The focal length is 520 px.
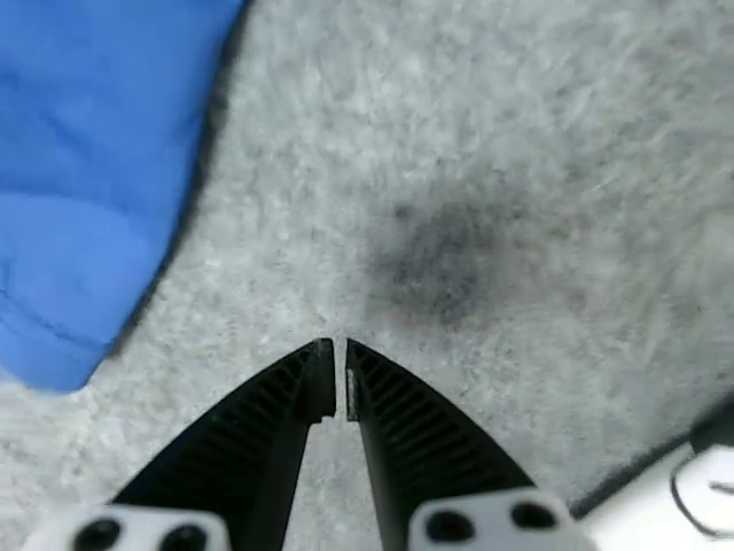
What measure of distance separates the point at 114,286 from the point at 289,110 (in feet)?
0.222

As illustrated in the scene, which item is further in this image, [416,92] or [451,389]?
[451,389]

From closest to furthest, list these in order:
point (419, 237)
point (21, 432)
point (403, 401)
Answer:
point (403, 401), point (419, 237), point (21, 432)

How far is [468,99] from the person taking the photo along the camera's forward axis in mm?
114

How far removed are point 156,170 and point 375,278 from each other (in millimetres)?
59

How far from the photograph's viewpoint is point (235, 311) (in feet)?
0.469

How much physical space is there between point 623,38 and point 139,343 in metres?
0.142

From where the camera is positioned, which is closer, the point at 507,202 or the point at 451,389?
the point at 507,202

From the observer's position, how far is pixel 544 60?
0.360 feet

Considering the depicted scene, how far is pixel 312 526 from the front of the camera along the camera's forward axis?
0.183 m

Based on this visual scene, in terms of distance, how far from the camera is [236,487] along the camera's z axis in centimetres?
8.4

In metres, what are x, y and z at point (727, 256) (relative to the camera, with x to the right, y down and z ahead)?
(0.091, -0.003, 0.127)

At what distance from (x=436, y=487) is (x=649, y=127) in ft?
0.292

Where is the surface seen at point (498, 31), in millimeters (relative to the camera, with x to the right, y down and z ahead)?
(30, -48, 107)

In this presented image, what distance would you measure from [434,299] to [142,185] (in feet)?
0.255

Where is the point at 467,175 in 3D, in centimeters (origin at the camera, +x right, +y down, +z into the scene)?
(2.7, -2.2, 12.3)

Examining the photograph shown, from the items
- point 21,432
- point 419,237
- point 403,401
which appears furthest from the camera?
point 21,432

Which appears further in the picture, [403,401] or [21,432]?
[21,432]

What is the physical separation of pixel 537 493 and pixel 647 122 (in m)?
0.083

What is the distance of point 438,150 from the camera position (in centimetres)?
12.0

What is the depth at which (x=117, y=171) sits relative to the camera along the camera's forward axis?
0.123 m

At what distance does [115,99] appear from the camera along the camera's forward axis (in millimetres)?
114

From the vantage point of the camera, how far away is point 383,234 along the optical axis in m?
0.131
